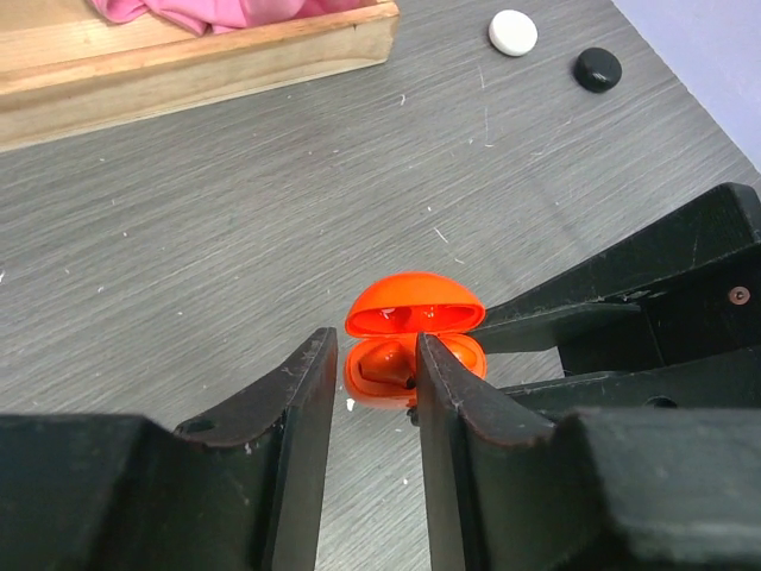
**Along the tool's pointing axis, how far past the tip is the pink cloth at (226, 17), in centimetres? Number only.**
31.8

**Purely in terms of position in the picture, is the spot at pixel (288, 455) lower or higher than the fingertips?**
lower

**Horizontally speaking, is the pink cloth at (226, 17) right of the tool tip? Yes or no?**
no

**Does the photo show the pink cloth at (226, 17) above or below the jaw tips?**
above

